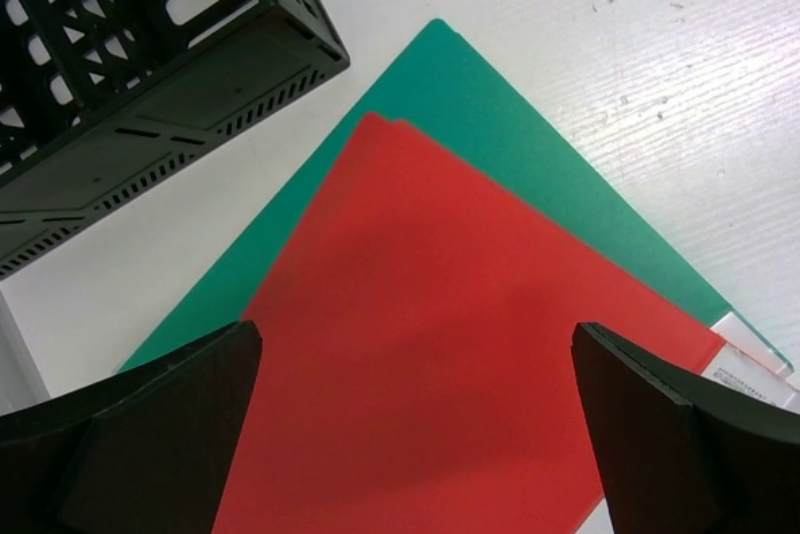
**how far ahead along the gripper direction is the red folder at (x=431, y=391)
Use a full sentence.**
Projected onto the approach axis, the distance from the fingertips to the red folder at (x=431, y=391) comes to 40 mm.

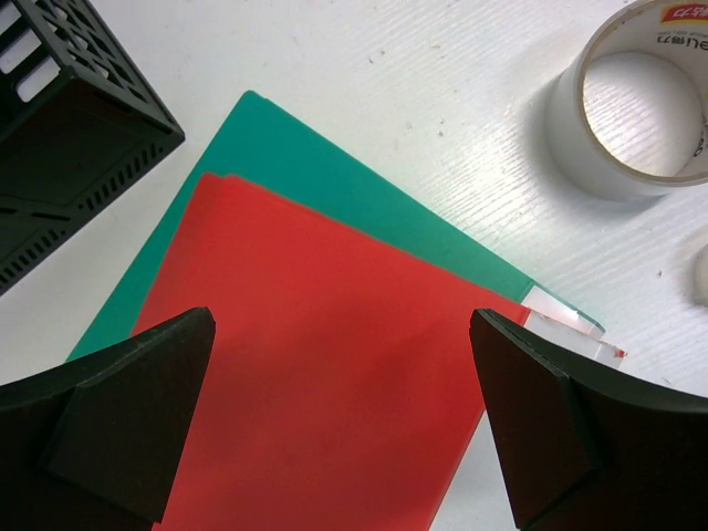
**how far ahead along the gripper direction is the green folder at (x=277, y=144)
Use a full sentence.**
Projected onto the approach axis, the distance from the fingertips to the green folder at (x=277, y=144) comes to 137 mm.

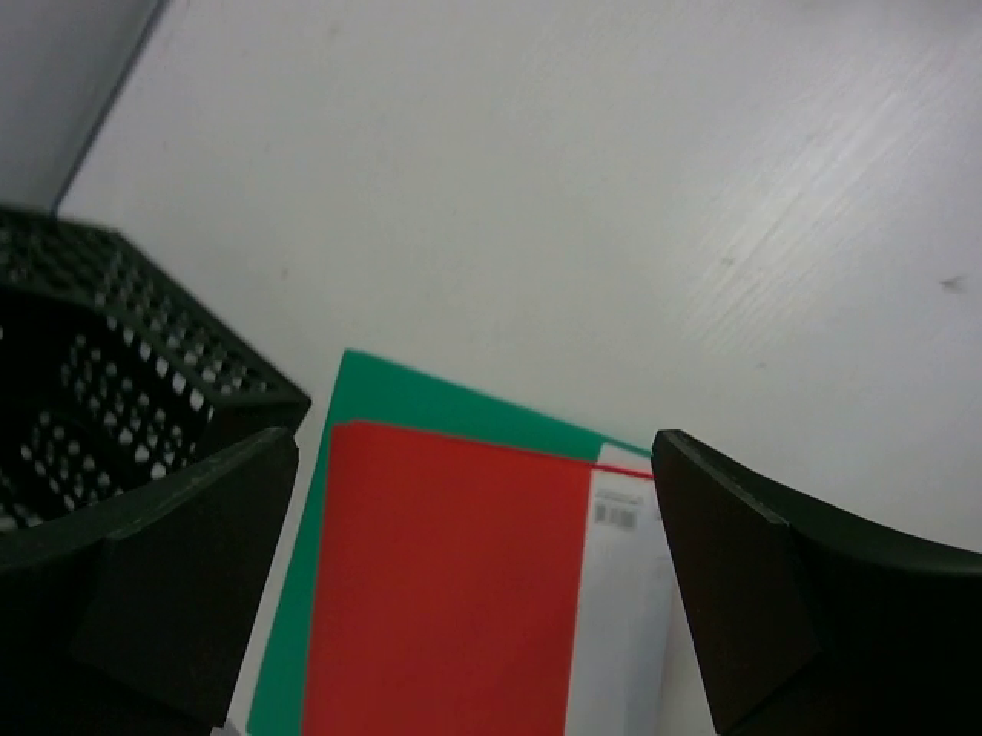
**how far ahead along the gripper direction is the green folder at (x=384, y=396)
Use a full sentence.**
Projected onto the approach axis, the distance from the fingertips to the green folder at (x=384, y=396) comes to 173 mm.

